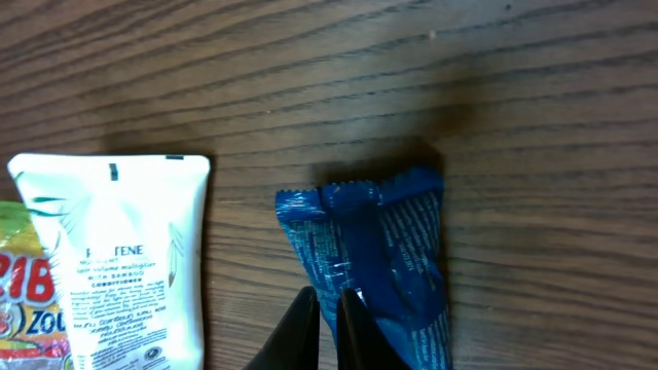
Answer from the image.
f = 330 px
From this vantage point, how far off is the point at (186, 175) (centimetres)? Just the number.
15.0
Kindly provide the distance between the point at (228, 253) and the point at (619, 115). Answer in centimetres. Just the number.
17.3
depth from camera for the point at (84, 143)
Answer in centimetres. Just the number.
17.7
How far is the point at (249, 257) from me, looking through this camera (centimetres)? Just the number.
17.2
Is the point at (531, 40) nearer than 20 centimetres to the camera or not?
yes
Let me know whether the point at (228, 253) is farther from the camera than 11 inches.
no
